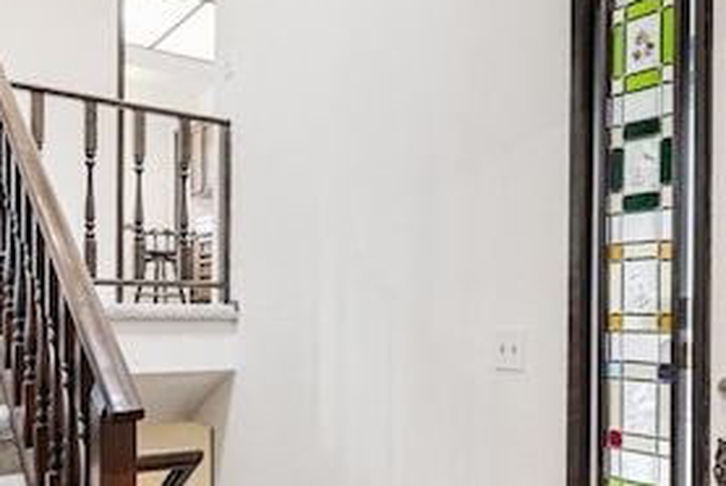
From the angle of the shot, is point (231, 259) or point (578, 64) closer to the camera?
point (578, 64)

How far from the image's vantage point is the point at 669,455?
1.62 m

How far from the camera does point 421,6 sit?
2456 millimetres

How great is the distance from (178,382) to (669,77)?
102 inches

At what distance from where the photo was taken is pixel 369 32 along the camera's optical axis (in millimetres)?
2737

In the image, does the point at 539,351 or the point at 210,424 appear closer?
the point at 539,351

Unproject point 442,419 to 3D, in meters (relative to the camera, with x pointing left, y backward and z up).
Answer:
(-0.23, -2.26, -0.50)

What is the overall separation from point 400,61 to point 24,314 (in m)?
1.28

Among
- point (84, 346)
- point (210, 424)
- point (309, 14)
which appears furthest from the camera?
point (210, 424)

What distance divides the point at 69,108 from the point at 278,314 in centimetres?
188

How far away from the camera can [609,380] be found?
5.83 ft

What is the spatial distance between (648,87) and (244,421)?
2357 mm

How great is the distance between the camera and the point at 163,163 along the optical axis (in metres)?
6.56

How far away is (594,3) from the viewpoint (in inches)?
73.3

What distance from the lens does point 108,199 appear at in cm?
463

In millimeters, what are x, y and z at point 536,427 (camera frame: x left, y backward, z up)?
(-428, -1929, -453)

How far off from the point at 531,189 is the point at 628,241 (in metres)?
0.32

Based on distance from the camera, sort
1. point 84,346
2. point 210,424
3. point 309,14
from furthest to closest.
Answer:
point 210,424, point 309,14, point 84,346

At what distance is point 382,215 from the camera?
8.52ft

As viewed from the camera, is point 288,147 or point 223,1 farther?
point 223,1

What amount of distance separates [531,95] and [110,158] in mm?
3151

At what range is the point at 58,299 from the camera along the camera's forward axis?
6.64 ft

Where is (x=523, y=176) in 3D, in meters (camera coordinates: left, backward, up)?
(-0.41, -2.02, 0.16)
